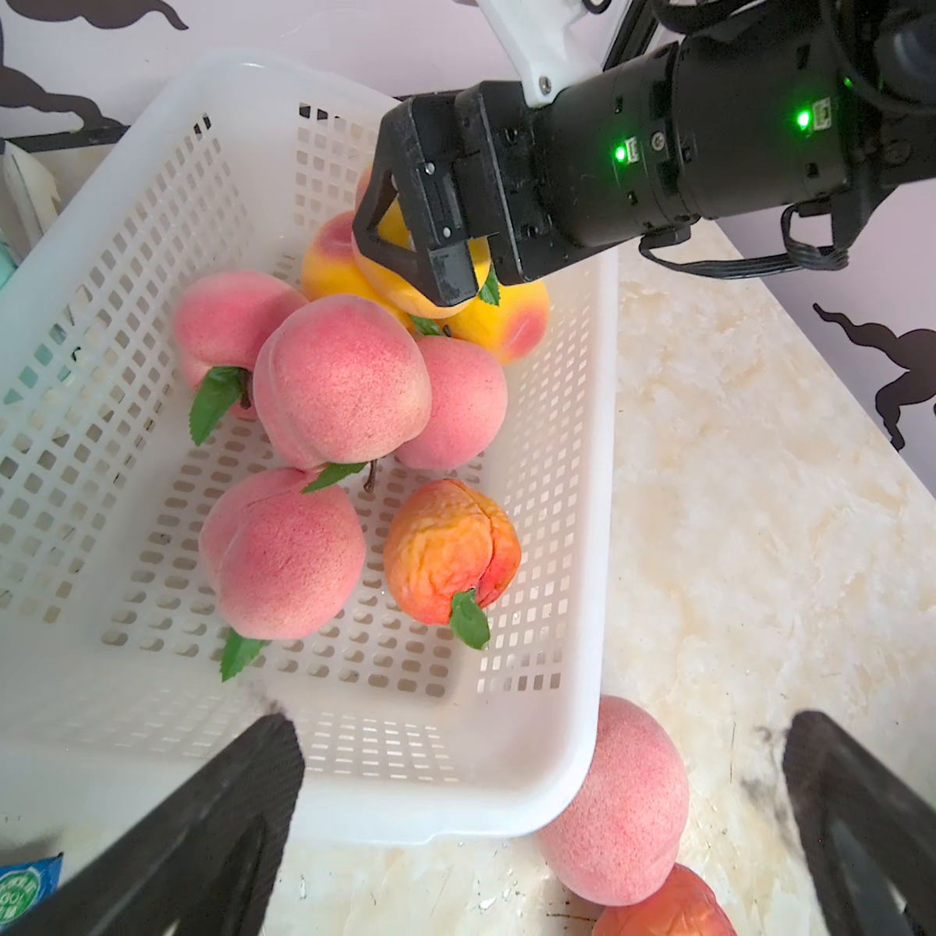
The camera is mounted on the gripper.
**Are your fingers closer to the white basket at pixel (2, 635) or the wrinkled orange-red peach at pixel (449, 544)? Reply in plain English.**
Of the white basket and the wrinkled orange-red peach at pixel (449, 544), the one with less distance to the fingertips is the wrinkled orange-red peach.

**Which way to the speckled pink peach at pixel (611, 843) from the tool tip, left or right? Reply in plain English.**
Relative to my fingers, the speckled pink peach at pixel (611, 843) is on my right.

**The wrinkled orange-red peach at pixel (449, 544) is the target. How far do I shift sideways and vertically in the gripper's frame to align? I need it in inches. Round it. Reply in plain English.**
Aligning the claw with the wrinkled orange-red peach at pixel (449, 544) in the gripper's frame takes 2 inches left and 3 inches down.

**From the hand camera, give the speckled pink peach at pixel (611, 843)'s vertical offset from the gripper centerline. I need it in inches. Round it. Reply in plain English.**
To line the gripper up with the speckled pink peach at pixel (611, 843) in its own frame, it must move 6 inches down.

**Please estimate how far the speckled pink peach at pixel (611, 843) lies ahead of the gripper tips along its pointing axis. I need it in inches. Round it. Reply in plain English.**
The approach-axis offset between the TCP and the speckled pink peach at pixel (611, 843) is 3 inches.

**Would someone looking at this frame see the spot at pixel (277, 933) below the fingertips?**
Yes.

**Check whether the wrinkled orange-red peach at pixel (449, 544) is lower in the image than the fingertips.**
No.

